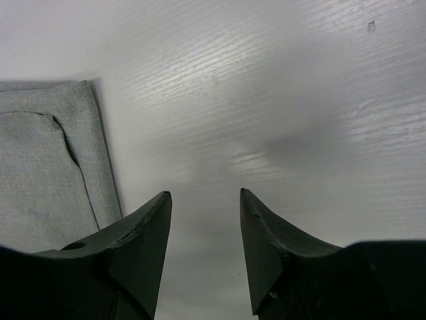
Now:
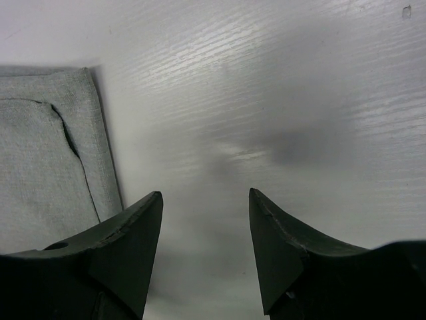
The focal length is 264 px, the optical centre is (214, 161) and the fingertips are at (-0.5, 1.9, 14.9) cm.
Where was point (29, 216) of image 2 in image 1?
[29, 226]
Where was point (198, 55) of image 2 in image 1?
[189, 67]
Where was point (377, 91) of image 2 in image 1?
[351, 96]
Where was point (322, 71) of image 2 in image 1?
[302, 79]
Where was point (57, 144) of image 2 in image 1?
[58, 154]
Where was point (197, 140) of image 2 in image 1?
[190, 146]
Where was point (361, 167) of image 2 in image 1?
[342, 165]
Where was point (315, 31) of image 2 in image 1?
[294, 44]
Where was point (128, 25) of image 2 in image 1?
[125, 41]
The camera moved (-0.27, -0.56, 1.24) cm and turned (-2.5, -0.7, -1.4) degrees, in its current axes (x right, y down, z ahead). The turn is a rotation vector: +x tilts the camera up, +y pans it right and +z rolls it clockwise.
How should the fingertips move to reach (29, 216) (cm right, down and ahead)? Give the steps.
Match in image 1: (29, 226)
Lens distortion: small
Without the rotation = (29, 226) rotated by (2.5, 0.7, 1.4) degrees = (34, 209)
Disparity in y = 209 - 216 = -7 px, too small to triangulate
Estimated depth ≈ 29.6 cm
Right of the camera ≈ -21.0 cm
Down from the camera ≈ 6.2 cm
Offset = (right, down, depth) - fingertips = (-21.0, 6.2, 29.6) - (-0.5, 1.9, 14.9) = (-20.5, 4.3, 14.7) cm
Would the fingertips close on that exact spot? no
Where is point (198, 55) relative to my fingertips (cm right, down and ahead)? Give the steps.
Match in image 1: (189, 67)
Lens distortion: small
Without the rotation = (189, 67) rotated by (2.5, 0.7, 1.4) degrees = (194, 53)
Disparity in x = 194 - 198 = -4 px, too small to triangulate
Estimated depth ≈ 15.9 cm
Right of the camera = (x - centre x) * depth / focal length = (198 - 214) * 15.9 / 264 = -1.0 cm
Down from the camera = (y - centre y) * depth / focal length = (55 - 161) * 15.9 / 264 = -6.4 cm
Offset = (right, down, depth) - fingertips = (-1.0, -6.4, 15.9) - (-0.5, 1.9, 14.9) = (-0.5, -8.3, 1.0) cm
Would the fingertips close on that exact spot? no
